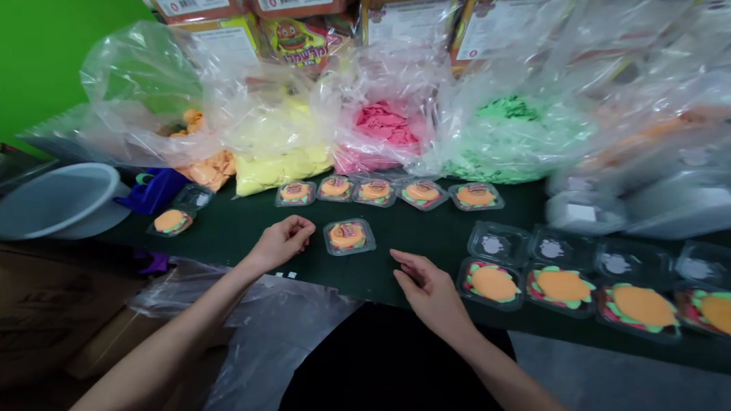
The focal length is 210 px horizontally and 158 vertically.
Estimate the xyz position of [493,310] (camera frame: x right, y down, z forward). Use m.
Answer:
(0.187, 0.207, 0.325)

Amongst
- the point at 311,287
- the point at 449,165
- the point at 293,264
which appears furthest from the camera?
the point at 311,287

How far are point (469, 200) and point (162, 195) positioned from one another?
691 millimetres

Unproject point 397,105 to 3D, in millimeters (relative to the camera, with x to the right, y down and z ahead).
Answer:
(68, -301, 516)

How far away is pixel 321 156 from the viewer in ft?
1.689

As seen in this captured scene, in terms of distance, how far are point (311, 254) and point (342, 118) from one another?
0.411 meters

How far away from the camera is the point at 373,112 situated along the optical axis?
0.578m

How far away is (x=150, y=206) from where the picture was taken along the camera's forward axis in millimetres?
446

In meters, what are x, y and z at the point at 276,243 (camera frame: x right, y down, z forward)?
(-0.135, 0.075, 0.302)

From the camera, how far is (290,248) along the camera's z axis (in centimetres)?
30.8

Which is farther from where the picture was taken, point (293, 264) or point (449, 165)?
point (449, 165)

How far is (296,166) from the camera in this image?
0.494 meters

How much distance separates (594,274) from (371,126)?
0.557 metres

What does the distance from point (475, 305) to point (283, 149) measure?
54.8 cm

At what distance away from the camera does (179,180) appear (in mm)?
495

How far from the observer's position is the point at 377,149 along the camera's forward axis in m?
0.411

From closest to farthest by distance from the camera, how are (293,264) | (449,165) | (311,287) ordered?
(293,264) → (449,165) → (311,287)

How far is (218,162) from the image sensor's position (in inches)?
20.26

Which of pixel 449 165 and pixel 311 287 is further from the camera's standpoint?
pixel 311 287

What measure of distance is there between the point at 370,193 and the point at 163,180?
1.651 feet

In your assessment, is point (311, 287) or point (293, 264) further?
point (311, 287)

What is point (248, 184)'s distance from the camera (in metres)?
0.468

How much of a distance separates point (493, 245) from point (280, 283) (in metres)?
0.709
